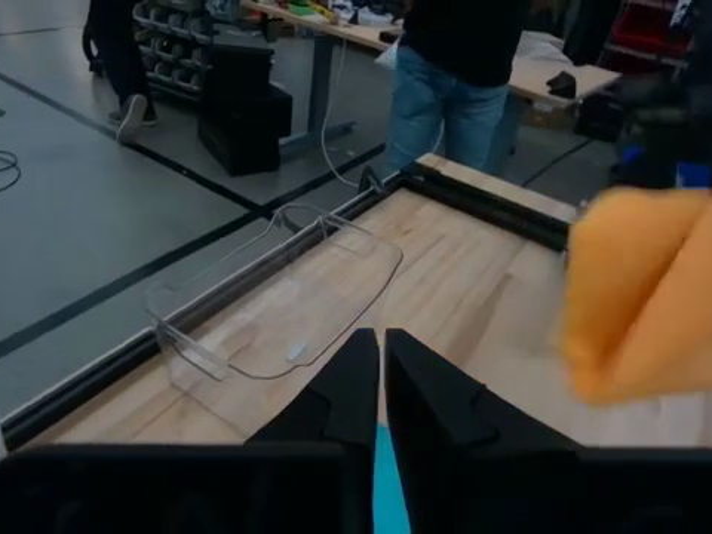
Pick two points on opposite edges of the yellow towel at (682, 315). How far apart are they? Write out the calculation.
Actual size ~ 12.1 cm
Edge pixels: (664, 192), (693, 390)
Size in pixels = sqrt((693 - 664)**2 + (390 - 192)**2) = 200 px
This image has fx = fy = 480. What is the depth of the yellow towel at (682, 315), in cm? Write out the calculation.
Distance = focal length * actual size / size in pixels = 480 * 12.1 / 200 = 29.0 cm
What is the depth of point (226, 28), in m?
2.819
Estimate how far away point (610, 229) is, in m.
0.294
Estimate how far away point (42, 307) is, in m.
1.806
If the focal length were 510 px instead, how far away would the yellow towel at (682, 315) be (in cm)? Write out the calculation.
Distance = focal length * actual size / size in pixels = 510 * 12.1 / 200 = 30.9 cm
